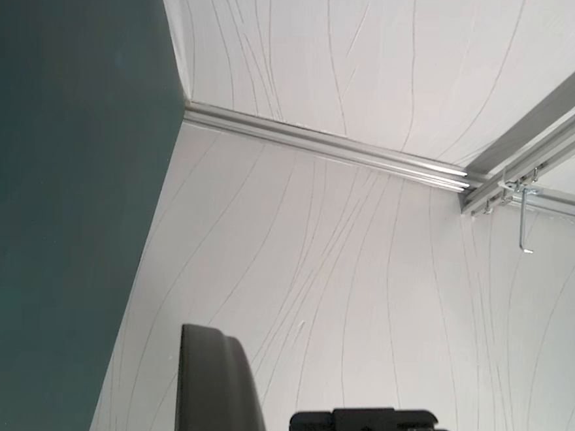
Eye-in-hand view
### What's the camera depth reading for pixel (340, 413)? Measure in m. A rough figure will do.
It's 0.23 m away.

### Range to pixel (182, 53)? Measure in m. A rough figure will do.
Pixel (182, 53) sits about 0.71 m away.

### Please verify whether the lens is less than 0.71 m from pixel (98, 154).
yes

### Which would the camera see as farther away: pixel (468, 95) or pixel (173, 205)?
Pixel (173, 205) is further away.

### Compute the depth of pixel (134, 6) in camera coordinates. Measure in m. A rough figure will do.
0.50 m from the camera.

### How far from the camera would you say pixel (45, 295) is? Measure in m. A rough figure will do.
Pixel (45, 295) sits about 0.42 m away.

